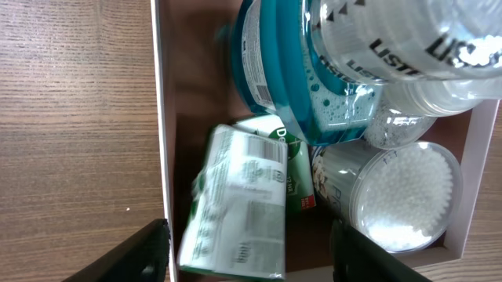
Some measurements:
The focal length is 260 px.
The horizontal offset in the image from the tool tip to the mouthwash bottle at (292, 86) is 1.5 cm right.
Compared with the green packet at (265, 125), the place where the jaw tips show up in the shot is lower.
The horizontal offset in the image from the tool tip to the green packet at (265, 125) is 1.1 cm right.
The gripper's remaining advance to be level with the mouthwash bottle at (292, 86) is 1.7 cm.
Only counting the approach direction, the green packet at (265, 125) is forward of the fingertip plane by 11.0 cm.
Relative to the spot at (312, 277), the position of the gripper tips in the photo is higher.
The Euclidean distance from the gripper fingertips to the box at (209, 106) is 13.1 cm.
